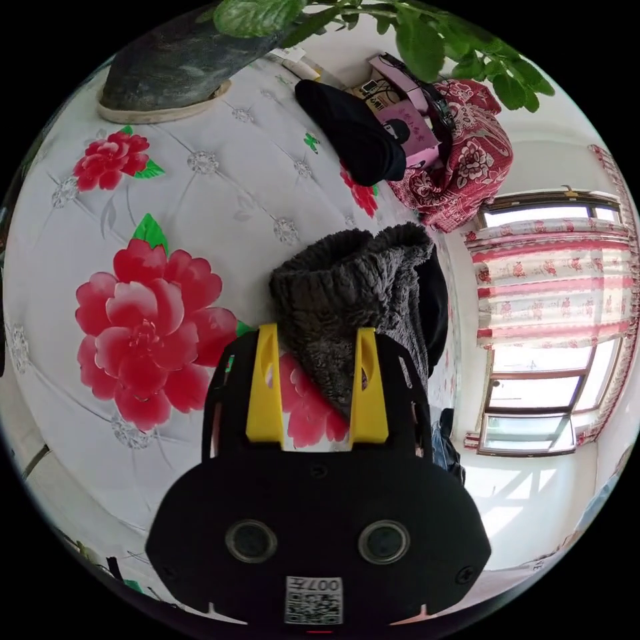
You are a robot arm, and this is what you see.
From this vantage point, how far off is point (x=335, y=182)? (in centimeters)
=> 25.9 cm
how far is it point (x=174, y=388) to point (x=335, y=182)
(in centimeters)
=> 34.7 cm
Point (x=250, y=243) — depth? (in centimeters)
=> 15.7 cm
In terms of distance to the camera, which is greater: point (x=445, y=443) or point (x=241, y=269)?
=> point (x=445, y=443)
